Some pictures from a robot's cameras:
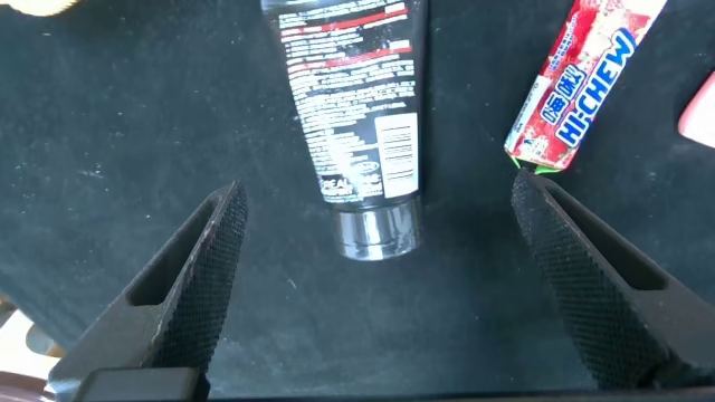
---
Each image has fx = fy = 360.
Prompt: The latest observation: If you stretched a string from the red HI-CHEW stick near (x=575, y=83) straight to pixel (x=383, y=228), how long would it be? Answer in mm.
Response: 108 millimetres.

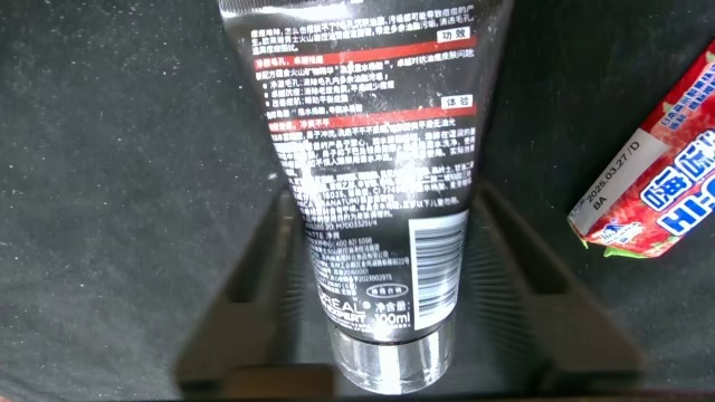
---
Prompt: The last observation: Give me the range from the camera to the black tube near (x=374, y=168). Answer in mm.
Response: 89 millimetres.

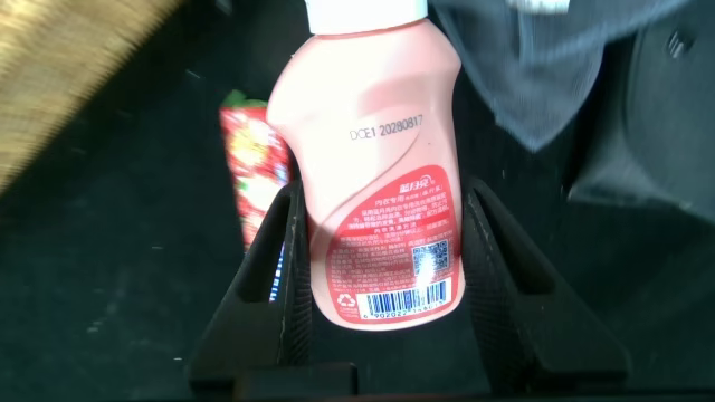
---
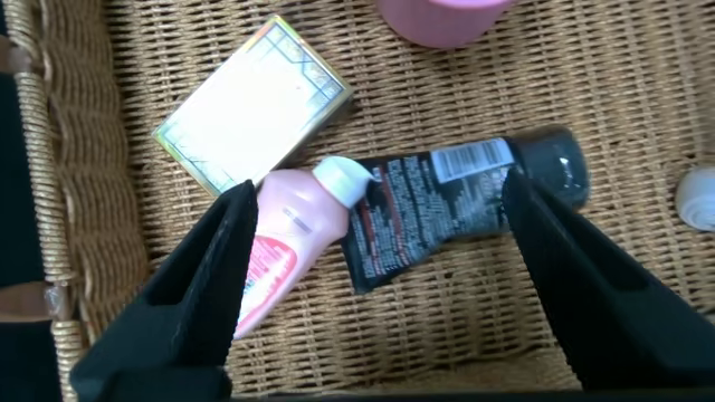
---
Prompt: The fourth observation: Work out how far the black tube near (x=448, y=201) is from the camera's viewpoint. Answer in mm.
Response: 183 millimetres.

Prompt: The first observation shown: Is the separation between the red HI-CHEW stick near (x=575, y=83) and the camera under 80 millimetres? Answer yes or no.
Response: No.

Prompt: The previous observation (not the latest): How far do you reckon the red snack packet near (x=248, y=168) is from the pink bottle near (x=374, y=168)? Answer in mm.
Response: 113 millimetres.

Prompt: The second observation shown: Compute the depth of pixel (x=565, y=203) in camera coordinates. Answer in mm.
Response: 134 millimetres.

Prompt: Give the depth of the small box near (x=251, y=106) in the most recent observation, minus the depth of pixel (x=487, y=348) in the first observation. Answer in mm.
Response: -64 millimetres.

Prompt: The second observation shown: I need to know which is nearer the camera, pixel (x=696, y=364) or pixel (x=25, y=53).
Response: Pixel (x=25, y=53).

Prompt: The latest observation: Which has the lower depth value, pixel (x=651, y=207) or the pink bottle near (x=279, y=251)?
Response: The pink bottle near (x=279, y=251).

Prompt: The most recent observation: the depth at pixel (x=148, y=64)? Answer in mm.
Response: 219 millimetres.

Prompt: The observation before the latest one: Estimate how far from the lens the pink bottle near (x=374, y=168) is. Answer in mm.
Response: 91 millimetres.

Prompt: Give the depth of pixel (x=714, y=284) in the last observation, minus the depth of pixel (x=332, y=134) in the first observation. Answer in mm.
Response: 57 millimetres.

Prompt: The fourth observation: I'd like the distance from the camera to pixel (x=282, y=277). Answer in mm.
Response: 187 millimetres.

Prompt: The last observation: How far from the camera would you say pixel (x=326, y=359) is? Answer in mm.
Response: 215 millimetres.

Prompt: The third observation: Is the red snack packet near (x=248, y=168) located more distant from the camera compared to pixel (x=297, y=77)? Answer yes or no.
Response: Yes.

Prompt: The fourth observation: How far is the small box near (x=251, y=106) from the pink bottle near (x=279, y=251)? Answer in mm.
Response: 81 millimetres.

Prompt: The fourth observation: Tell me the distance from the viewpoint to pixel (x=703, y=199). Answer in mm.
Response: 202 millimetres.

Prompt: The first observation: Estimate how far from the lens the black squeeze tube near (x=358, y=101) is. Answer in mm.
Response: 163 millimetres.

